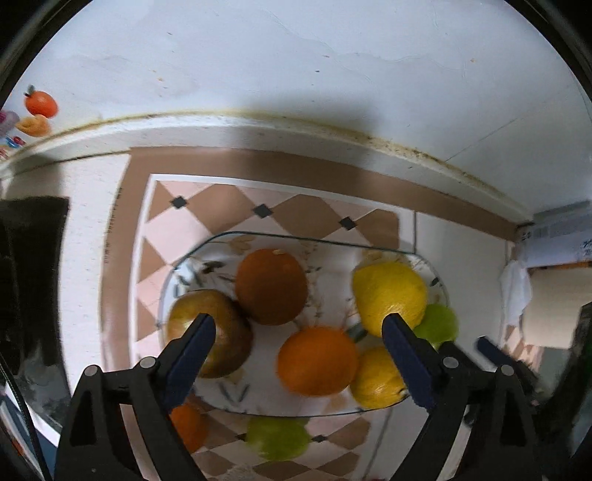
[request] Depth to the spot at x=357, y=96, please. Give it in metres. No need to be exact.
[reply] 0.13m
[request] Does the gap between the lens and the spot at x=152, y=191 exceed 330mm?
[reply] No
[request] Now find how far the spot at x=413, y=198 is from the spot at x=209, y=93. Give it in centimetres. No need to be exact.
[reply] 23cm
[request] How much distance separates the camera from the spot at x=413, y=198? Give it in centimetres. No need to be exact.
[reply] 23cm
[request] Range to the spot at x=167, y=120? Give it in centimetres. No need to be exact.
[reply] 16cm
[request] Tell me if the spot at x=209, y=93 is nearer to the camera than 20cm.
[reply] Yes
